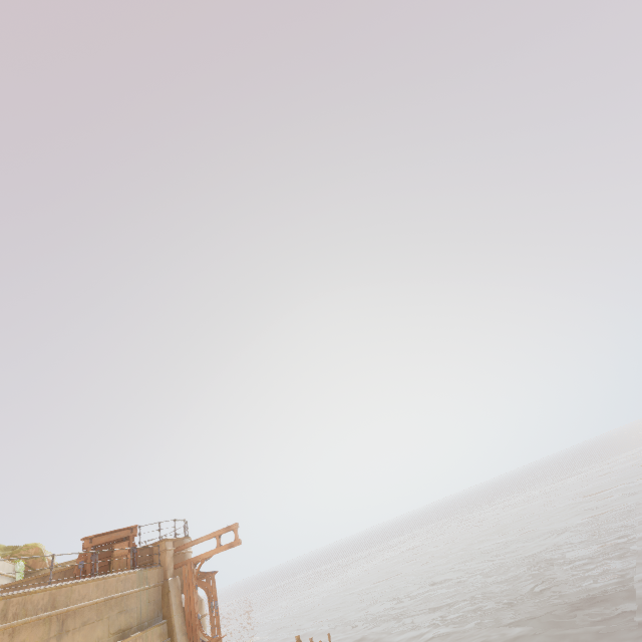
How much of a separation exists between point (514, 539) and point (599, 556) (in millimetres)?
19075

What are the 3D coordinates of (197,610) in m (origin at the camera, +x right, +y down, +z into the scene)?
(-6.07, 14.19, 15.73)

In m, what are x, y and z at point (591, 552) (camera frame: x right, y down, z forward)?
(19.88, 17.01, 23.61)

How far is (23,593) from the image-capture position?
941 cm

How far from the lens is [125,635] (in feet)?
40.7

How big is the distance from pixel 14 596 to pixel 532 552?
37568 millimetres

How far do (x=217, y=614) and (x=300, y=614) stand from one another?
3826cm

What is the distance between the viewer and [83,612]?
11.0 metres

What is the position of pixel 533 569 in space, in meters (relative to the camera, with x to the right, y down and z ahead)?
(16.54, 19.36, 25.03)

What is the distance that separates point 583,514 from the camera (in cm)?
3669

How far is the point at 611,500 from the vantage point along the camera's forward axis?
3803 cm

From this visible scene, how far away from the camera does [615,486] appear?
4594cm

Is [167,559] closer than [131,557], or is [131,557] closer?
[131,557]

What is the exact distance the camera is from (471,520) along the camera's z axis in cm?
7700

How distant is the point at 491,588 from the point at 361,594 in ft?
80.6

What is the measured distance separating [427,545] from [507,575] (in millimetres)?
45361

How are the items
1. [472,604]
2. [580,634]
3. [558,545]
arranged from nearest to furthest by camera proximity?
[580,634]
[472,604]
[558,545]

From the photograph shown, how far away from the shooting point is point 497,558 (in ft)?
107

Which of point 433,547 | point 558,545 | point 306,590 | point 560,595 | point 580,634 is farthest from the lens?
point 306,590

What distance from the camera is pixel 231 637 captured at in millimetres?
49594

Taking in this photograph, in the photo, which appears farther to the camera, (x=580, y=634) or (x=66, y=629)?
(x=580, y=634)

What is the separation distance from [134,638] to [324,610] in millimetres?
39078

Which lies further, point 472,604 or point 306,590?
point 306,590
